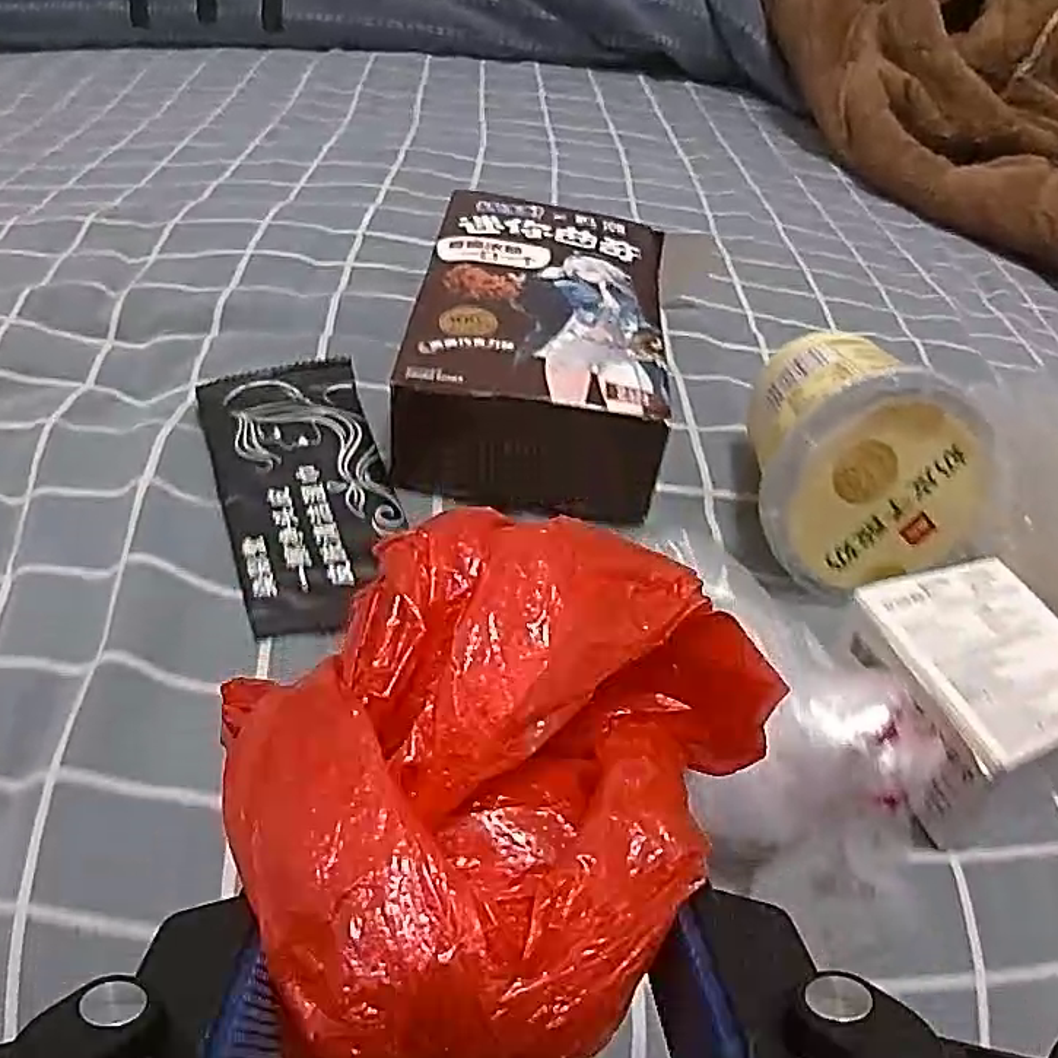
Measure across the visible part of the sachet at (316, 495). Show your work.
True size ≈ 5.8 cm
Opposite edges: (223, 519), (389, 478)
Size in the image = √((389 − 223)² + (519 − 478)²) = 171 px
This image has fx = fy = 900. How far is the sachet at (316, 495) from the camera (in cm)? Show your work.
Depth = focal length × true size / size in the image = 900 × 5.8 / 171 = 30.5 cm
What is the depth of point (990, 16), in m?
0.564
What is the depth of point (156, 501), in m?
0.285
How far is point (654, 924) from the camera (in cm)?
9.0
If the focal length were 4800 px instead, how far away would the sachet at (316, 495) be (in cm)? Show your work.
Depth = focal length × true size / size in the image = 4800 × 5.8 / 171 = 162.8 cm
